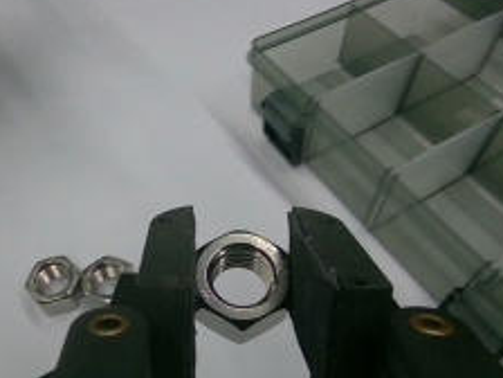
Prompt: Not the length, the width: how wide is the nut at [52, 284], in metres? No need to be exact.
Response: Best guess: 0.02 metres.

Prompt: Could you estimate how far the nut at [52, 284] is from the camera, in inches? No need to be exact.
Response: 8 inches or so.

